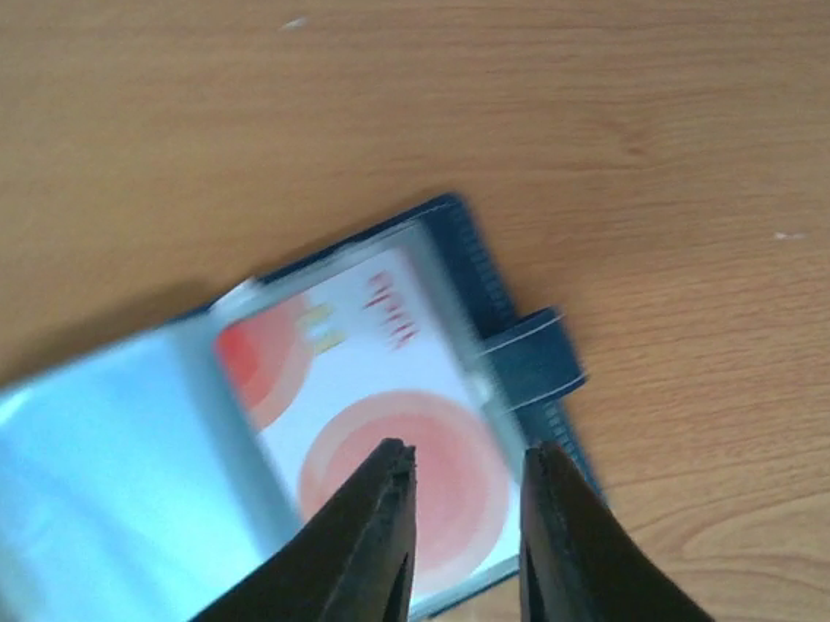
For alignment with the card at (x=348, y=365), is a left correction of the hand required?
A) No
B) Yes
B
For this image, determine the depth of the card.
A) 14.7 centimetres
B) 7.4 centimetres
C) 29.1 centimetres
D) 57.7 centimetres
A
